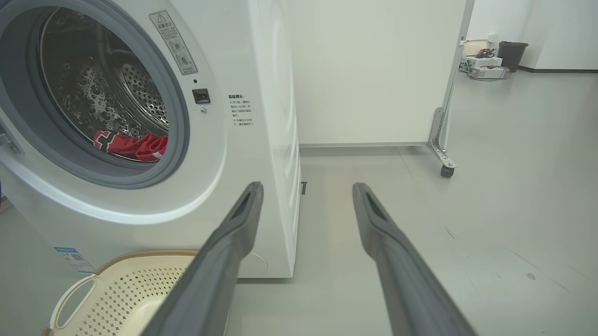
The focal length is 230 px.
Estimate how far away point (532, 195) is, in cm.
71.1
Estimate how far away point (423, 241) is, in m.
0.61
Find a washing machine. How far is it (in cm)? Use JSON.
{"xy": [148, 122], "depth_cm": 65.2}
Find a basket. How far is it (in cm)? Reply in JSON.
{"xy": [136, 279], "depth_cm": 49.6}
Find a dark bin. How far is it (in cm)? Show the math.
Position in the image: (511, 49)
Opposite edges: (499, 48), (521, 58)
Size in the image = sqrt((521 - 499)^2 + (58 - 48)^2) = 24 px
Real size ≈ 21.8 cm
Distance = focal length * real size / size in the image = 230 * 21.8 / 24 = 208.9 cm
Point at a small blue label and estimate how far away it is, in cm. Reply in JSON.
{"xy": [73, 257], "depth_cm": 52.2}
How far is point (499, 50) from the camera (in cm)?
200.2
